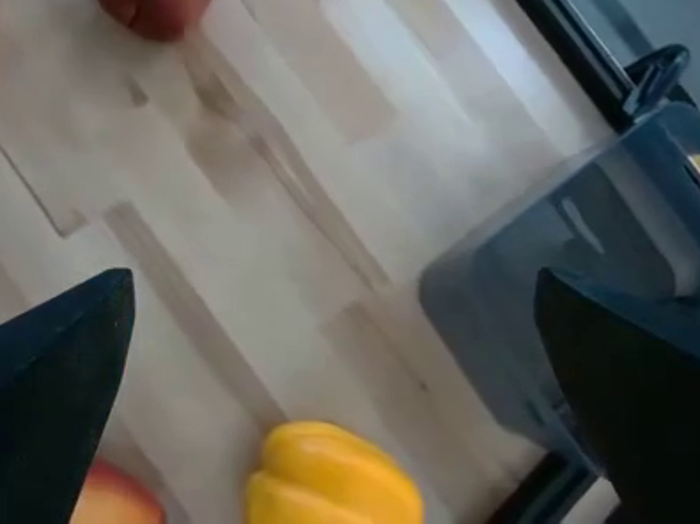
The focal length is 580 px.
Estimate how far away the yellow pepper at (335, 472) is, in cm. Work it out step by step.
Real size: about 7.5 cm
Edges: (254, 472), (403, 472)
Apparent size = 403 - 254 = 149 px
Depth = focal length * real size / apparent size = 580 * 7.5 / 149 = 29.2 cm
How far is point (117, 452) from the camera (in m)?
0.306
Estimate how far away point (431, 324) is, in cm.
36.2
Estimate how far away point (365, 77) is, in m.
0.390
